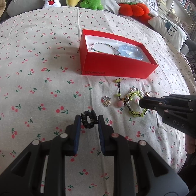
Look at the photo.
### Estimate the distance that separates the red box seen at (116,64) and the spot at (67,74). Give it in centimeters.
9.3 cm

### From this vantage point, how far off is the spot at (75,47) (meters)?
0.200 m

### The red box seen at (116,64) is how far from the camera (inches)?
6.4 in

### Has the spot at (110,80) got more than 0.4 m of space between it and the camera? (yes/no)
No

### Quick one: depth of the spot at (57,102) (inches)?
5.3 in

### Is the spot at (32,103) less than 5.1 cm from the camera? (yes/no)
No

